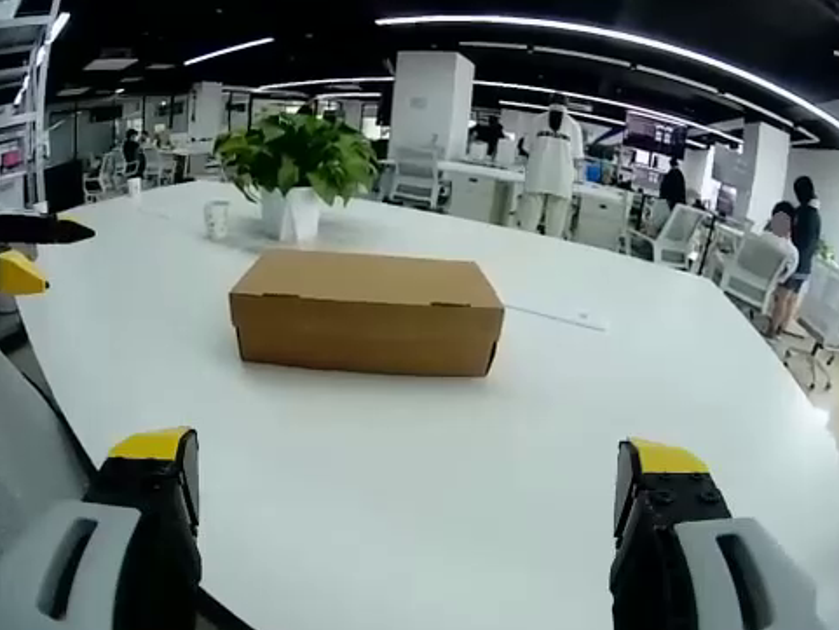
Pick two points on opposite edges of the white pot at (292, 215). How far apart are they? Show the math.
Real span ≈ 14.2 cm
Opposite edges: (262, 214), (320, 214)
Span in the image = 320 - 262 = 58 px
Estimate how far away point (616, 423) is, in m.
0.333
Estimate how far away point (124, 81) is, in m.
4.588
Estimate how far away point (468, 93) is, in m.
5.669
